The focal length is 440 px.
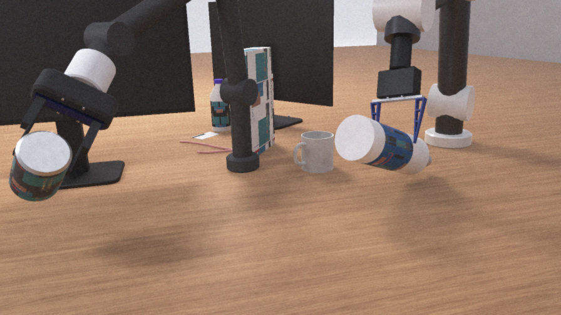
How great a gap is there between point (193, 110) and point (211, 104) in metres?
0.389

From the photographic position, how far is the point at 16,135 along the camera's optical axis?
5.071 feet

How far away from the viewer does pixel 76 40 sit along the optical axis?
1.007 metres

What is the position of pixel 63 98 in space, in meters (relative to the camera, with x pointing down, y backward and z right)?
(-0.098, -0.722, -0.358)

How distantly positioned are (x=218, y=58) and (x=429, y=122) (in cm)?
83.4

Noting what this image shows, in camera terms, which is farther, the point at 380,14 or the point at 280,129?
the point at 280,129

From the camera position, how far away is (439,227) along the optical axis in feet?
2.574

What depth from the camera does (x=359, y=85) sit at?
2458mm

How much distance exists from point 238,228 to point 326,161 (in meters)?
0.354

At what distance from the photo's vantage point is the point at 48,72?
725mm

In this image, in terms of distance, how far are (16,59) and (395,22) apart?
2.779 ft

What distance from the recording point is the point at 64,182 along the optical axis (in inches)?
40.79

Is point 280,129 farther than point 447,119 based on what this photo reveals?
Yes

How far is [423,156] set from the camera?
3.094ft

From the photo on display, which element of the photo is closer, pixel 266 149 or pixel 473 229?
pixel 473 229

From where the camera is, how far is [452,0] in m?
1.112

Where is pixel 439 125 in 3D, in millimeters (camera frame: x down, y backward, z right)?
(-93, -1267, 462)
